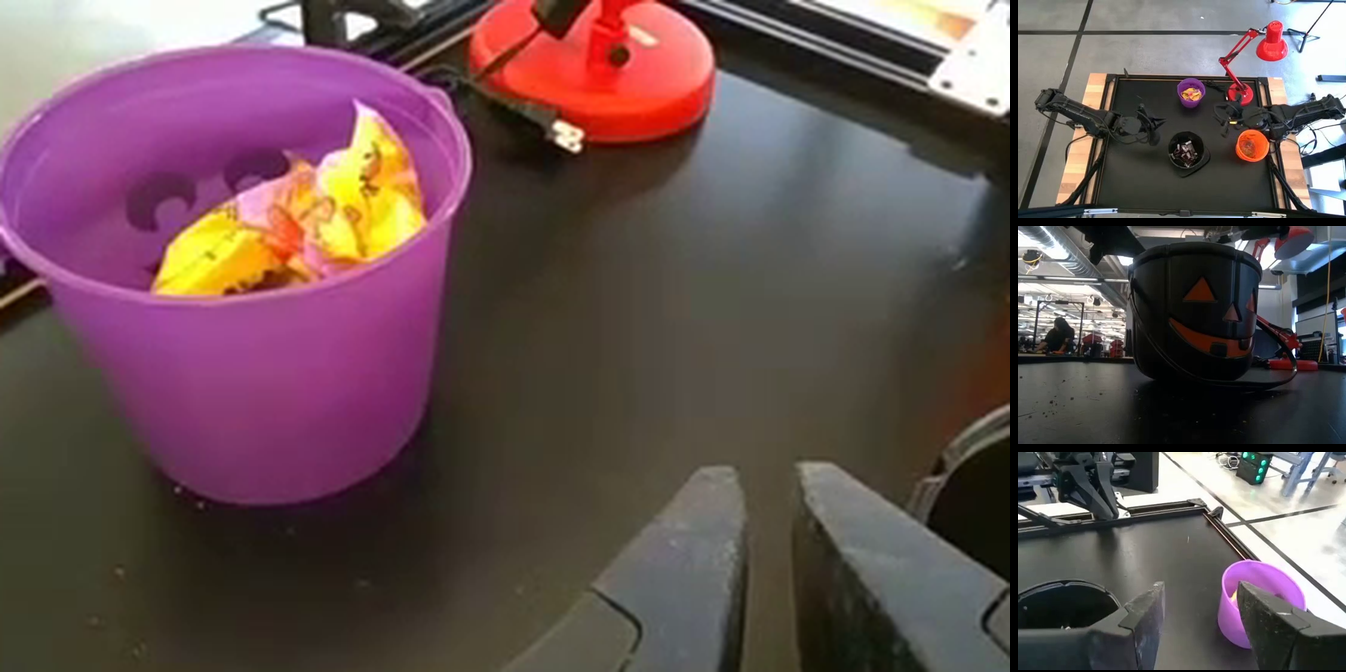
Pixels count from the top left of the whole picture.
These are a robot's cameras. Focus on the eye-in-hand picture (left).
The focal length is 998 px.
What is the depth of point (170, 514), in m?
0.36
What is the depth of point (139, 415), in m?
0.33
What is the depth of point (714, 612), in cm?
7.1
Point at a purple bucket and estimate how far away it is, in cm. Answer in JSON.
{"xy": [274, 357], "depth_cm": 29.9}
